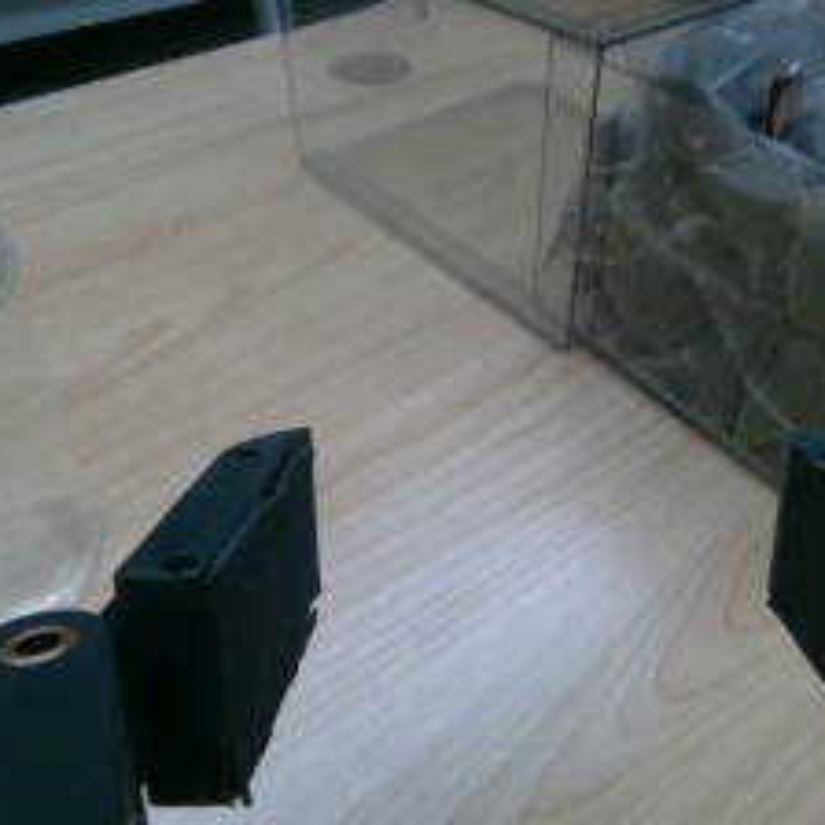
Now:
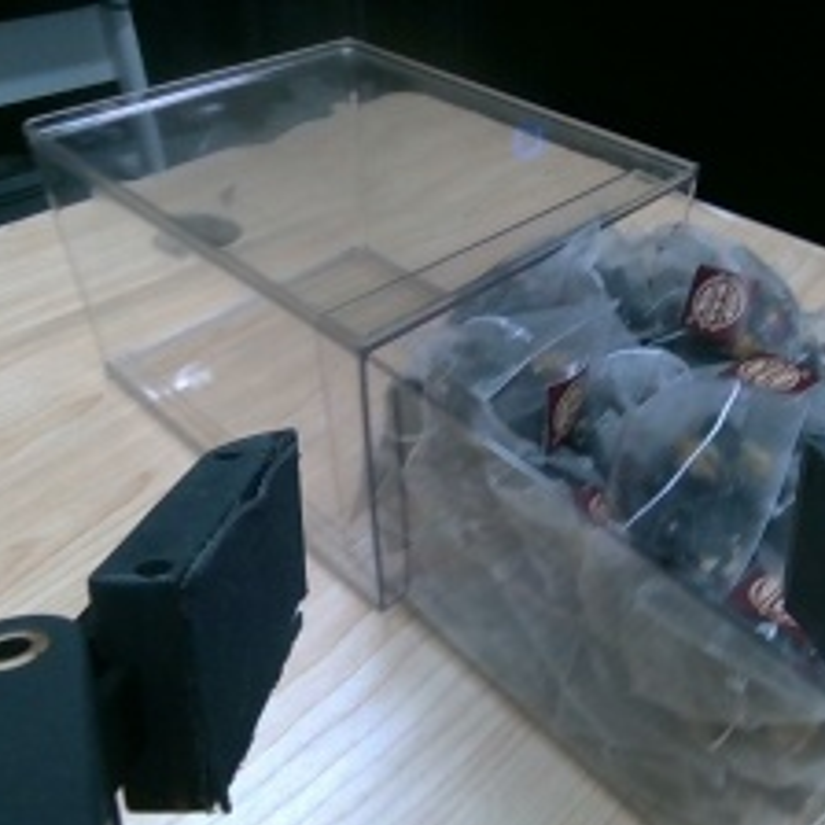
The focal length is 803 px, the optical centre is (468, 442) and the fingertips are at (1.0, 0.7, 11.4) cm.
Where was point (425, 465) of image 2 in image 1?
[635, 183]
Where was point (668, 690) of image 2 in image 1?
out of view
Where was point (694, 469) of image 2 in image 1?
out of view
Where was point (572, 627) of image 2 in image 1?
[769, 323]
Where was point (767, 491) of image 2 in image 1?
out of view
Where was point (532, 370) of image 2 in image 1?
[756, 67]
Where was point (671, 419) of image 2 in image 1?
out of view
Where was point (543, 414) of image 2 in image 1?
[764, 109]
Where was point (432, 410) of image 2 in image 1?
[647, 131]
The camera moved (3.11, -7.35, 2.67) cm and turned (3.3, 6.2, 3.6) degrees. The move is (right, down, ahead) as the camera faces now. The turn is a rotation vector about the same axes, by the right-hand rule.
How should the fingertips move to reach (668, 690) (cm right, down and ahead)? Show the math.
Match in image 1: out of view, so can't triangulate
Depth by eye ≈ 18.3 cm
Right of the camera = (x - centre x) · depth / focal length = (668 - 468) · 18.3 / 803 = 4.6 cm
Down from the camera = (y - centre y) · depth / focal length = (690 - 442) · 18.3 / 803 = 5.7 cm
Offset = (right, down, depth) - fingertips = (4.6, 5.7, 18.3) - (1.0, 0.7, 11.4) = (3.6, 5.0, 6.9) cm
Would closing now pinch that exact spot? no
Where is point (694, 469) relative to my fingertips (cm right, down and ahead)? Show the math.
Match in image 1: out of view, so can't triangulate
Depth by eye ≈ 18.6 cm
Right of the camera = (x - centre x) · depth / focal length = (694 - 468) · 18.6 / 803 = 5.2 cm
Down from the camera = (y - centre y) · depth / focal length = (469 - 442) · 18.6 / 803 = 0.6 cm
Offset = (right, down, depth) - fingertips = (5.2, 0.6, 18.6) - (1.0, 0.7, 11.4) = (4.2, -0.1, 7.2) cm
Would closing now pinch that exact spot? no
